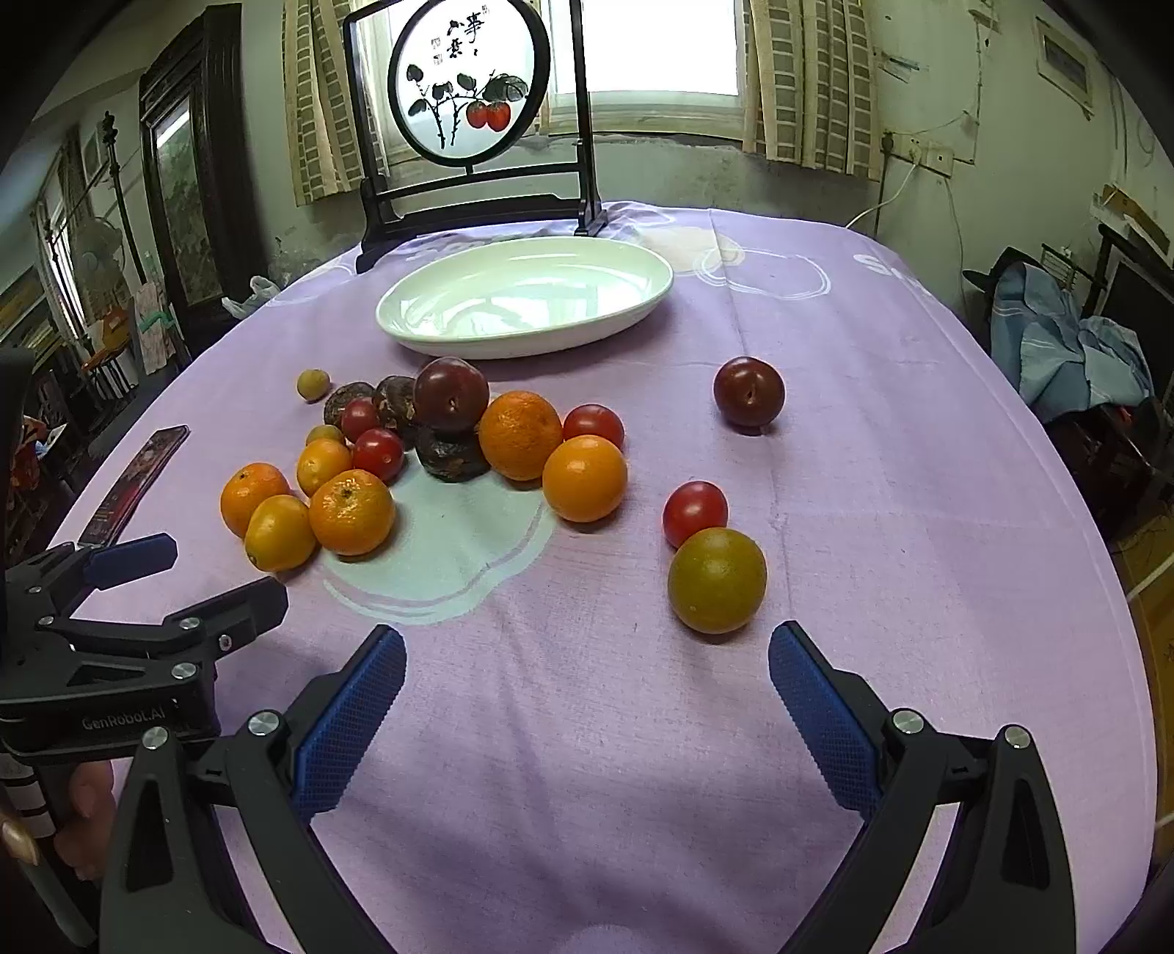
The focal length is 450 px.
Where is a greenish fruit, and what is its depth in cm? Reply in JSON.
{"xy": [717, 579], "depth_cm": 14.8}
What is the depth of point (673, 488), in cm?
22.0
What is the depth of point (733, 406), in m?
0.236
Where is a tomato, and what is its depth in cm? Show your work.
Position in the image: (694, 511)
Edges: (662, 525), (724, 496)
Apparent size = √((724 - 662)² + (525 - 496)²) = 68 px
Physical size ≈ 2.9 cm
Depth = focal length × physical size / apparent size = 450 × 2.9 / 68 = 19.2 cm
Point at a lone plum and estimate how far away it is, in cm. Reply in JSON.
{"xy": [748, 390], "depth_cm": 23.0}
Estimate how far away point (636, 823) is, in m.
0.119
